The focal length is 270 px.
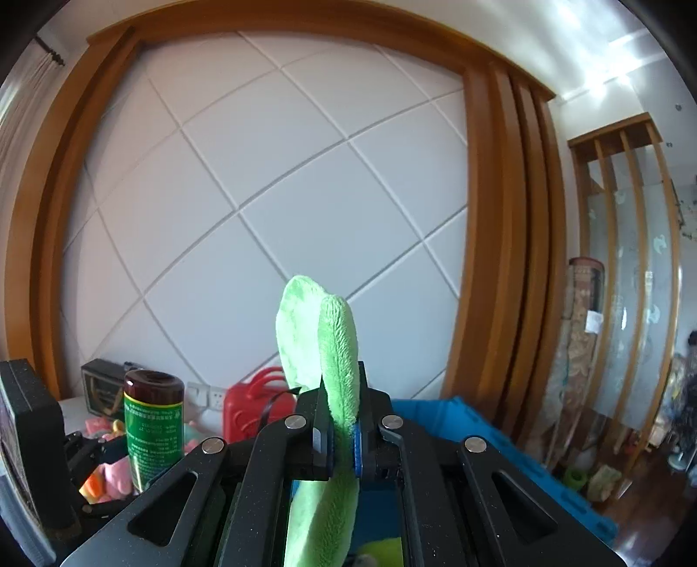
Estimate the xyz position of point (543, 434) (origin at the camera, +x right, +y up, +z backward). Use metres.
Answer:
(0.862, -0.586, -0.807)

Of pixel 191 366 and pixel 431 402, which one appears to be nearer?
pixel 431 402

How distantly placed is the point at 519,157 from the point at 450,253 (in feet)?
1.512

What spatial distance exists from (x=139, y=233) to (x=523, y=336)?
1310mm

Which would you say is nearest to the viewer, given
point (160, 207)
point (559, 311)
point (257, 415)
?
point (257, 415)

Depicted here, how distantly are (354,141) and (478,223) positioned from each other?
1.550ft

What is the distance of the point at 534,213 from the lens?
2.422ft

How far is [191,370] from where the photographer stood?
72.2 cm

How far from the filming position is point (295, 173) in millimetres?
740

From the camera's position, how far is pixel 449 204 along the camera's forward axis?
32.85 inches

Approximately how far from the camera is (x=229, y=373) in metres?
0.746

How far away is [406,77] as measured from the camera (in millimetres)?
772

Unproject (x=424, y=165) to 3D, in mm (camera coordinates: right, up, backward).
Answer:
(273, 450, -809)

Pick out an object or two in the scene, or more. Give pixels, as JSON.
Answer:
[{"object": "blue plastic crate", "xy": [504, 448]}, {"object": "flat green plush hat", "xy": [336, 375]}]

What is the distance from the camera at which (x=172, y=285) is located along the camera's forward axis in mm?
696

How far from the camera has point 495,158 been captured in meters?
0.735

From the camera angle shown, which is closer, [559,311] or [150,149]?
[150,149]

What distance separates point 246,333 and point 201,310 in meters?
0.156
